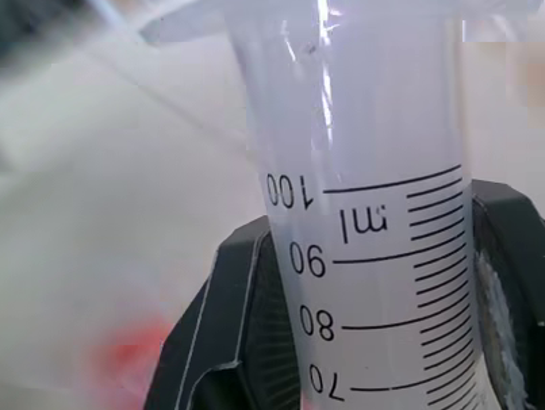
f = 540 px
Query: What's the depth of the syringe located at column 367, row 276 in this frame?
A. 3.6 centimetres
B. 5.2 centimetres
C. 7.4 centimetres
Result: C
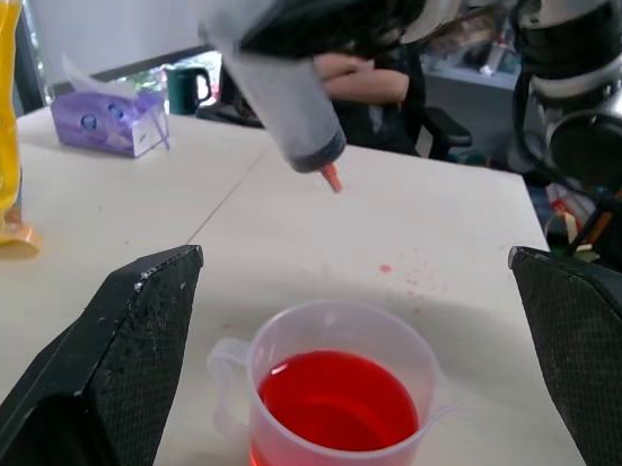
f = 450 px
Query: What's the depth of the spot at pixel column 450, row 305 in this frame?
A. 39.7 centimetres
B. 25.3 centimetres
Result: A
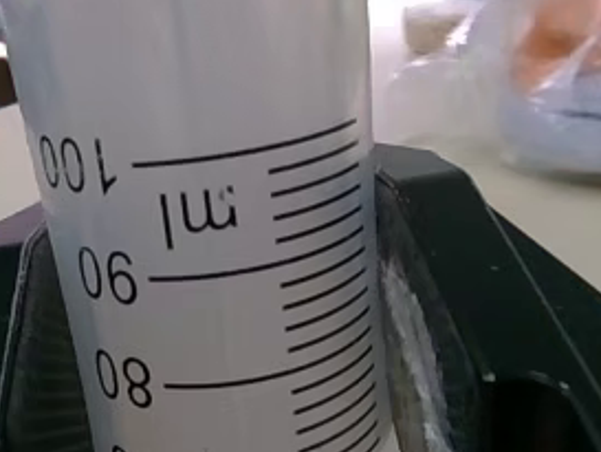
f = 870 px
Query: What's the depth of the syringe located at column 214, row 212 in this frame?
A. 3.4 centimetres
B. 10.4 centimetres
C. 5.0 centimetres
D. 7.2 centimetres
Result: D
